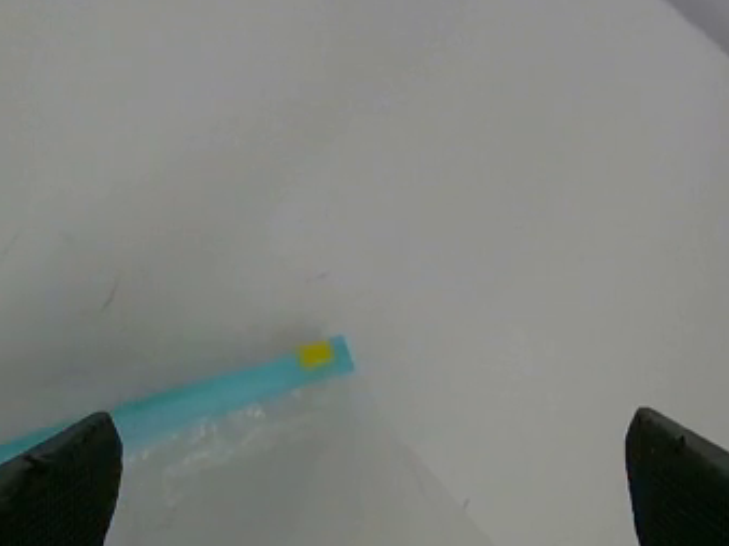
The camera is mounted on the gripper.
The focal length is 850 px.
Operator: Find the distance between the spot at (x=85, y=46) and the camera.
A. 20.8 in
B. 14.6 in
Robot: B
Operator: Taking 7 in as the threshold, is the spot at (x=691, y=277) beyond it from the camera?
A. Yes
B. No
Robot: A
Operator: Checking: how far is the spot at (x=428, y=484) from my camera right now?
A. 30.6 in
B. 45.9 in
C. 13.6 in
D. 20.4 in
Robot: C
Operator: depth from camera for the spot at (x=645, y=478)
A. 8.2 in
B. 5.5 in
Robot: B
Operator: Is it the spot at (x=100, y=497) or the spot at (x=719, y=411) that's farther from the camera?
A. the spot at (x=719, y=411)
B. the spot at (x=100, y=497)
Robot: A
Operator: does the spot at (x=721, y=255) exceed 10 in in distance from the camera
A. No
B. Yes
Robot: B
